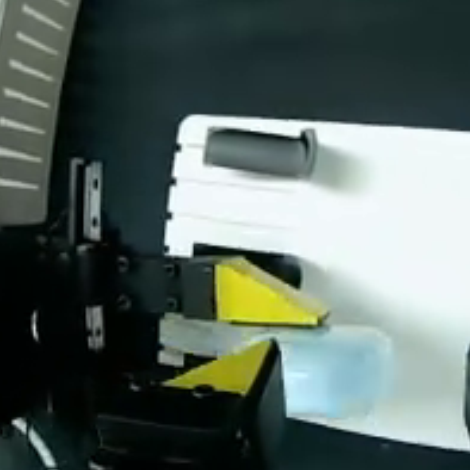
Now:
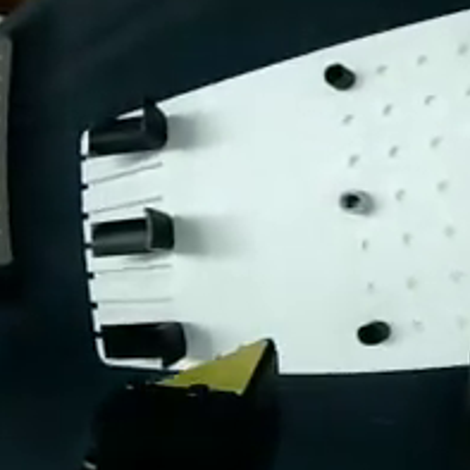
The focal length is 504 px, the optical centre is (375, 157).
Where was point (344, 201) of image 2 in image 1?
out of view
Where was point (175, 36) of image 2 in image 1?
[329, 45]
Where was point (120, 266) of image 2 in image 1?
hidden
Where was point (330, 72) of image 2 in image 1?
out of view
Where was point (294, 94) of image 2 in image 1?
out of view
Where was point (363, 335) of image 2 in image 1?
out of view
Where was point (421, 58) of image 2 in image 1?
out of view
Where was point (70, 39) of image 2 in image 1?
out of view
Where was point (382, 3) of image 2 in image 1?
out of view
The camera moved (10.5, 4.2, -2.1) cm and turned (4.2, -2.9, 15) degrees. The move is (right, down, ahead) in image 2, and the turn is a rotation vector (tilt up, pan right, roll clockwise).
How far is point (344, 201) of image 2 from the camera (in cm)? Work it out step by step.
In image 1: out of view, so can't triangulate
Estimated depth ≈ 22.4 cm
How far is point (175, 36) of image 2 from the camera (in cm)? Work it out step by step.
In image 1: (329, 45)
Lens distortion: too large to triangulate
Estimated depth ≈ 30.1 cm
